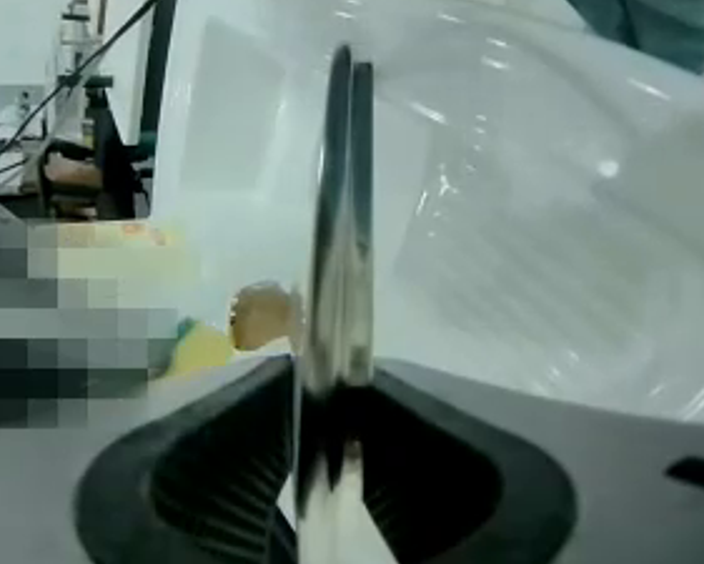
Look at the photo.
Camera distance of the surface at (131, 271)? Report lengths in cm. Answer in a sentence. That's 46.0 centimetres.
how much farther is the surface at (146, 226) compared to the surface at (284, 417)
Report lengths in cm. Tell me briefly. By about 38.3 centimetres.
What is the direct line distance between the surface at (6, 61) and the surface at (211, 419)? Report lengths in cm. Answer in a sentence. It comes to 432.5 centimetres.
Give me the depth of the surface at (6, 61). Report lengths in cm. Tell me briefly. Looks like 225.2 centimetres.
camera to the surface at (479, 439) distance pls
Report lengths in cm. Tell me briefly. Roughly 7.1 centimetres.
